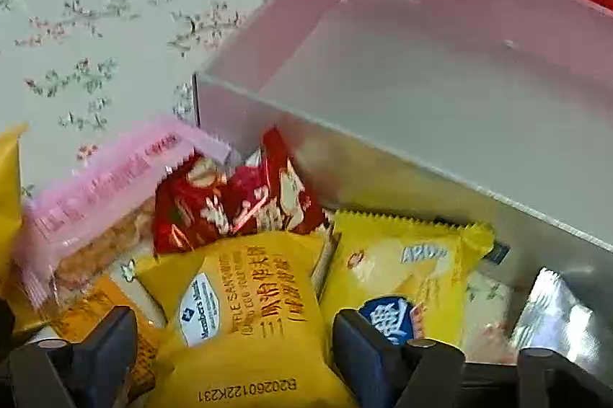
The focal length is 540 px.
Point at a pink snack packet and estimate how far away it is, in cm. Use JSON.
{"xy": [89, 217], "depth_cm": 19.7}
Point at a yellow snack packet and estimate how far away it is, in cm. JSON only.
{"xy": [402, 272], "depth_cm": 17.8}
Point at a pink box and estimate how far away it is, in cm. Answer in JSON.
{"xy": [425, 80], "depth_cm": 28.1}
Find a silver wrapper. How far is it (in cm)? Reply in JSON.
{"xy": [554, 321], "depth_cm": 16.9}
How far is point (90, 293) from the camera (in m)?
0.195
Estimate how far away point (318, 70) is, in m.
0.285
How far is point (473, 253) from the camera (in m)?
0.181
